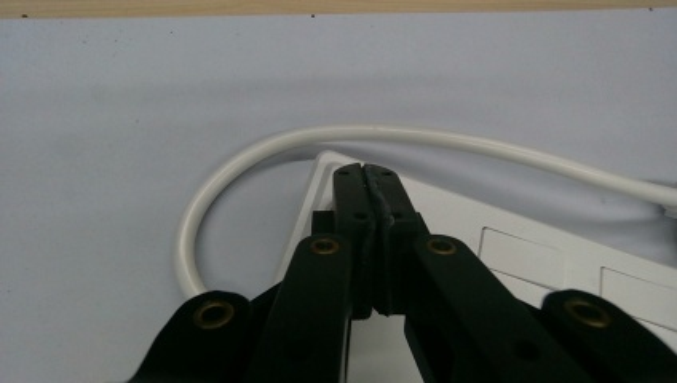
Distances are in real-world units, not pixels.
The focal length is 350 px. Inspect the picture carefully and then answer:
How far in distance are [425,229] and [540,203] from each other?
96 mm

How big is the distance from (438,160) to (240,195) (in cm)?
8.6

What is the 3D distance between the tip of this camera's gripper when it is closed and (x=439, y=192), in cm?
2.8

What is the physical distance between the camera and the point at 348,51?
16.7cm

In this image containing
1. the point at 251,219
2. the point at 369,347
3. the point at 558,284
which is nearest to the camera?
the point at 369,347

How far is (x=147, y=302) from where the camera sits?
0.401 feet

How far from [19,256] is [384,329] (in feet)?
0.426

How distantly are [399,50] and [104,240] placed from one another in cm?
15.3

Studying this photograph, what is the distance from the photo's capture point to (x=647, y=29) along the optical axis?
19.5cm

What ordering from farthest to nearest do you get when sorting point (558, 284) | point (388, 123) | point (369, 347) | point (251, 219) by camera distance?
point (388, 123) → point (251, 219) → point (558, 284) → point (369, 347)

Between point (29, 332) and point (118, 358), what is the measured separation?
0.101ft

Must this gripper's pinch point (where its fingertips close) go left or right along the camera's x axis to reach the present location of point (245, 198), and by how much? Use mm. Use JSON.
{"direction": "left", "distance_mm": 47}

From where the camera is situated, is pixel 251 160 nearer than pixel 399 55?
Yes

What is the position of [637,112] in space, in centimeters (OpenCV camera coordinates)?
(15.3, -4.1, 17.6)

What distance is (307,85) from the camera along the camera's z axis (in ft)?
0.520

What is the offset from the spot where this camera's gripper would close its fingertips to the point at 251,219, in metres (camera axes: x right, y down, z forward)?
(-0.044, 0.009, 0.025)

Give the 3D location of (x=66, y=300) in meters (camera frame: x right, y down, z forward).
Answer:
(-0.095, 0.038, 0.119)

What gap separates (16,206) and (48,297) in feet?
0.123

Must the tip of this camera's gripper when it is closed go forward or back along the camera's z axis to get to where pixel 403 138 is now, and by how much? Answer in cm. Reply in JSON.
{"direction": "forward", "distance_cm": 2.4}

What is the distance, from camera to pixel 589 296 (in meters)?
0.062

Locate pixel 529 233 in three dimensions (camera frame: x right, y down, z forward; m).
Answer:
(0.066, 0.015, 0.120)

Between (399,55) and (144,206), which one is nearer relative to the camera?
(144,206)

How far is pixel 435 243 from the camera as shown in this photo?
7.7 cm

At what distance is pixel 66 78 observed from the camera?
0.146 metres

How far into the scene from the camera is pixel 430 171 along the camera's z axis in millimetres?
152

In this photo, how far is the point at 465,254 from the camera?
7.3cm
